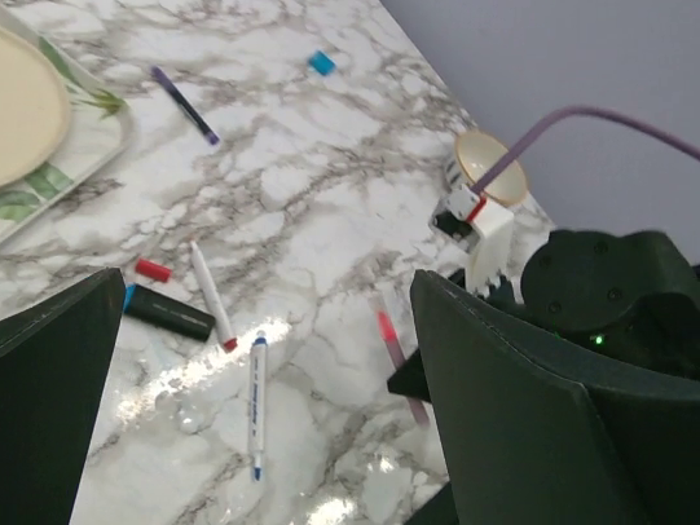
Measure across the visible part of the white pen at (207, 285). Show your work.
Physical size ≈ 10.3 cm
Edge pixels: (191, 242), (231, 349)
Size in pixels = √((231 − 191)² + (349 − 242)²) = 114 px
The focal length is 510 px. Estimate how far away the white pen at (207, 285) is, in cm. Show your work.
Distance = focal length × physical size / size in pixels = 510 × 10.3 / 114 = 46.1 cm
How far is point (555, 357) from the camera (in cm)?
8.3
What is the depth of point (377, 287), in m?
0.536
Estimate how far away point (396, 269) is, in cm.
56.0
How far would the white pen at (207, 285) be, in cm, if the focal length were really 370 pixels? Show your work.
Distance = focal length × physical size / size in pixels = 370 × 10.3 / 114 = 33.4 cm
